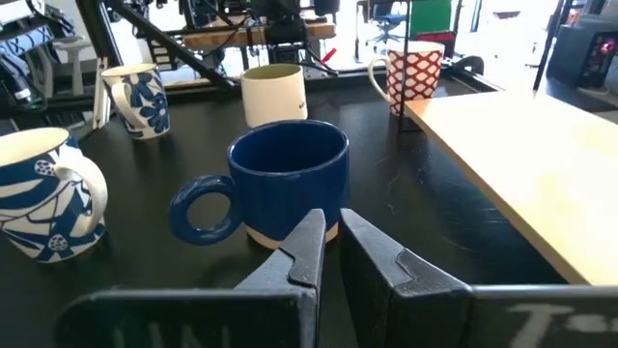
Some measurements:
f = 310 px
The distance from the camera to pixel x=205, y=285 comes out to 0.257 m.
distance from pixel x=100, y=96 to pixel x=333, y=185 is roughly 0.544 m
Comparing how far pixel x=433, y=78 and pixel x=562, y=270 are from the camera, the nearer is pixel x=562, y=270.
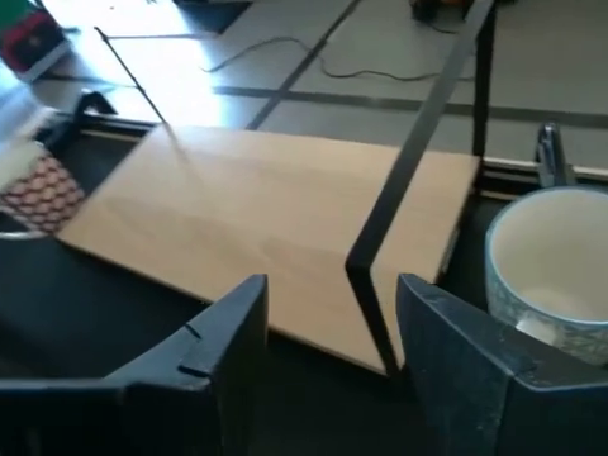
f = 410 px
The distance from the camera to pixel x=208, y=272 comes out to 0.361 m.
distance from pixel x=208, y=272 to pixel x=451, y=128 is roughly 1.415 m
Comparing how far pixel x=136, y=39 and pixel x=451, y=128 are from the camera, the nearer is pixel x=451, y=128.
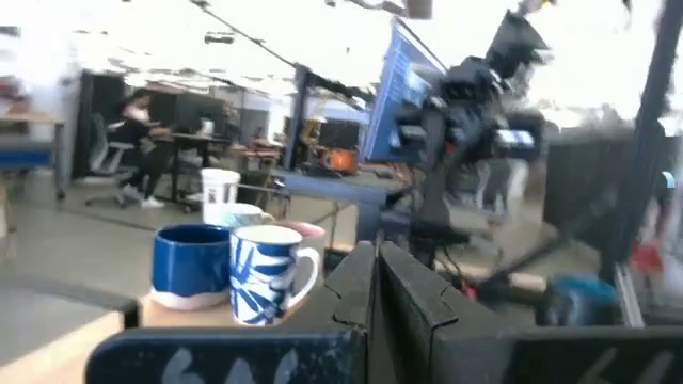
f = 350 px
The distance from the camera to pixel x=209, y=24 comes out to 4.512 m.
distance from pixel x=352, y=202 to pixel x=522, y=261 is roughly 0.606 m
Comparing how far pixel x=352, y=202 and pixel x=91, y=66 are from the camera, the nearer is pixel x=352, y=202.
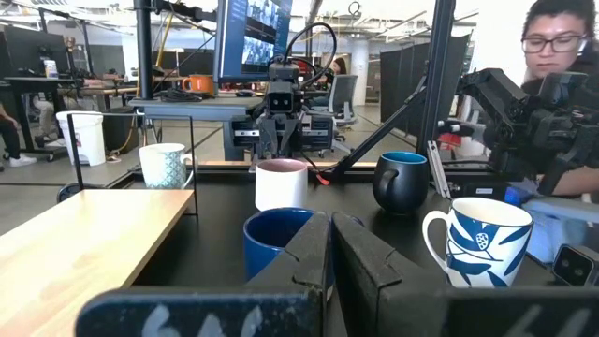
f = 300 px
The distance from the camera to pixel x=372, y=208 comes out to 0.617 m.
distance from pixel x=400, y=21 to pixel x=75, y=18 is roughly 4.555 m
Comparing how far pixel x=335, y=264 and pixel x=518, y=143 are from the camera, the nearer is pixel x=335, y=264.
